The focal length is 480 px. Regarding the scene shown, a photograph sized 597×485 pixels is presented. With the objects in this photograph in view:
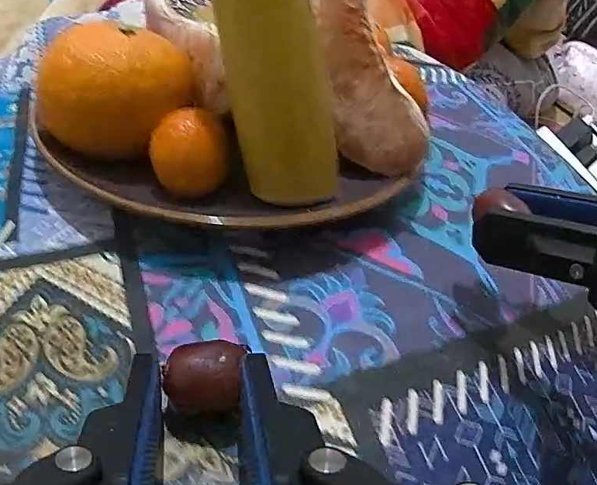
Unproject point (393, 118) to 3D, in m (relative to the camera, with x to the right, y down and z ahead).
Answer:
(0.039, -0.049, 0.184)

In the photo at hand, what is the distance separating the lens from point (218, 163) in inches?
6.72

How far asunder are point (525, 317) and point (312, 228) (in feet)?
0.32

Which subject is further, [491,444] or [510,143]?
[510,143]

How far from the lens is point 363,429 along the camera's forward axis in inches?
5.36

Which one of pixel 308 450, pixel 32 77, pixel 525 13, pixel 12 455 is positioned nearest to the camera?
pixel 308 450

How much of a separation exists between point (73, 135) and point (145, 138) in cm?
2.9

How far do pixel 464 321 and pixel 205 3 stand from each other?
379 mm

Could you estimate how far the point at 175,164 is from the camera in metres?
0.17

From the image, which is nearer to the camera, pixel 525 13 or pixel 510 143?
pixel 510 143

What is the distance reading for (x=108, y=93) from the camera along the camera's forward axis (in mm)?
159

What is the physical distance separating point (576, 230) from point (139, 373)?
0.13 metres

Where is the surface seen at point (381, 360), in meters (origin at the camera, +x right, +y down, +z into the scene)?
(0.029, 0.039, 0.155)

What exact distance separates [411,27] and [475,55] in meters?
0.11

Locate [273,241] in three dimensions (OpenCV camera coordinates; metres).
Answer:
(-0.010, 0.000, 0.185)

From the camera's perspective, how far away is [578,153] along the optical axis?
0.63 metres

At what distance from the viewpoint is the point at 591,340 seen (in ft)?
0.58

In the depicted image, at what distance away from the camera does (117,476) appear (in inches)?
2.85

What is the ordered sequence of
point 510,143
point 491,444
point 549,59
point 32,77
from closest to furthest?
1. point 491,444
2. point 510,143
3. point 32,77
4. point 549,59

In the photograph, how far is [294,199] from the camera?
17.5cm

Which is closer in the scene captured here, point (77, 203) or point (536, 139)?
point (77, 203)

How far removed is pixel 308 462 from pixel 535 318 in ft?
0.46

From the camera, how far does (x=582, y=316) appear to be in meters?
0.19
